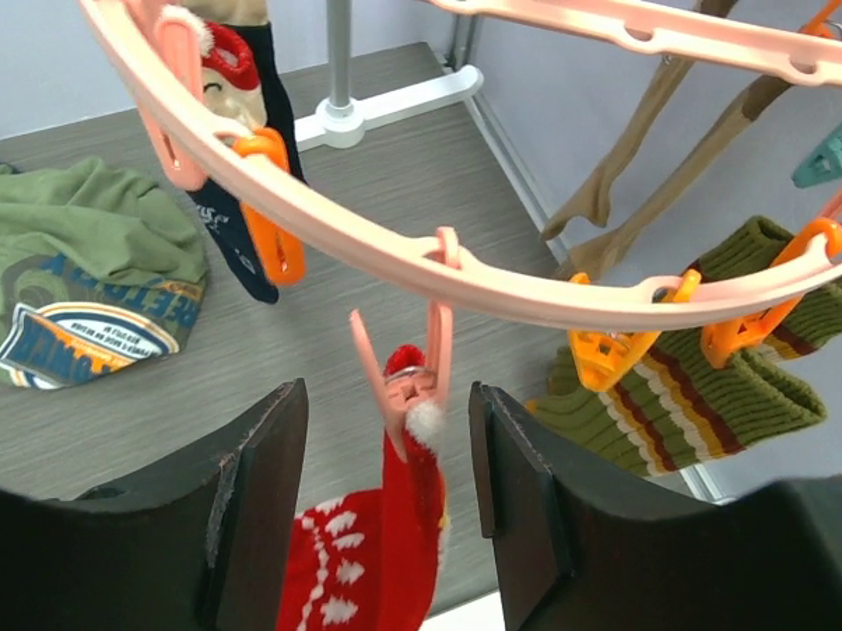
Would you need to slide right to line up with the sock at (x=751, y=248)? Return a boolean.

True

how much to nudge the hand left or right for the orange clip at (x=751, y=329)
Give it in inches. Tell me briefly.

5.1in to the right, more or less.

In this picture, how far from the camera is the sock at (x=751, y=248)? Give it in inches. Tell me briefly.

Roughly 9.6in from the viewpoint.

The orange clip at (x=751, y=329) — how far ahead of the fingertips along the approach axis? Give it in inches. Tell me briefly.

Looks like 1.8in.

